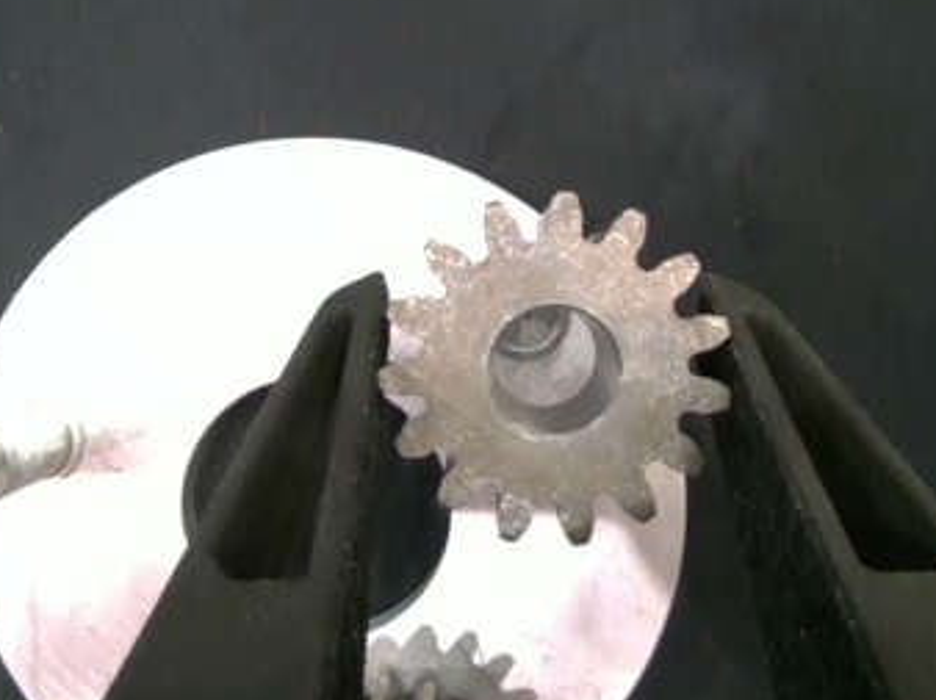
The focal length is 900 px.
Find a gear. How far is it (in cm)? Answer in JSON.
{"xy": [516, 397], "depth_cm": 10.8}
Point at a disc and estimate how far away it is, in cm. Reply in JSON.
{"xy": [159, 314], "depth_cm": 16.8}
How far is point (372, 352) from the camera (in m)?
0.100
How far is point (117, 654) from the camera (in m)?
0.175
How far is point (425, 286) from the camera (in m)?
0.166
